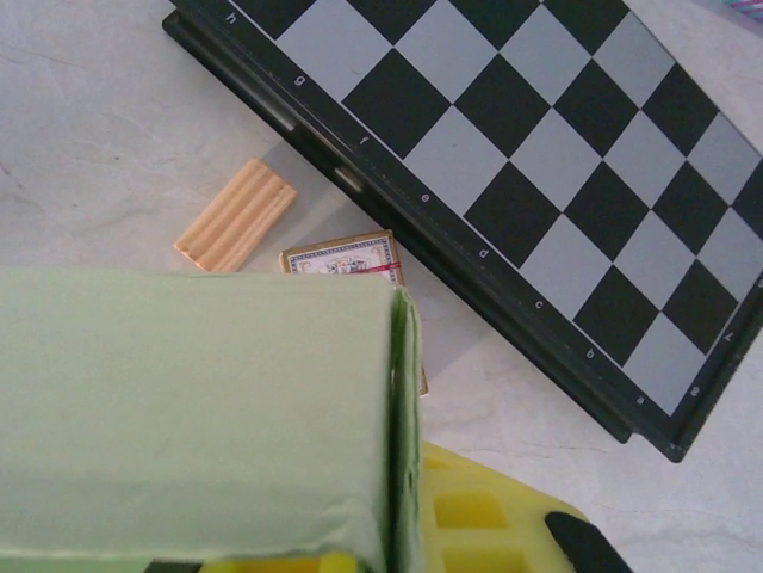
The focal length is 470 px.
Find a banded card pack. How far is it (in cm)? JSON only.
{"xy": [346, 256], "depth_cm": 23.7}
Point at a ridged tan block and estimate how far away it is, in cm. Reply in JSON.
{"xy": [237, 215], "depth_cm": 23.0}
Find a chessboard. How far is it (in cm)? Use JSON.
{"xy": [513, 156], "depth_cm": 23.8}
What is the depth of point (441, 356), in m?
0.267
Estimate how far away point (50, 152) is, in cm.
22.5
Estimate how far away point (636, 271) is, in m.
0.252
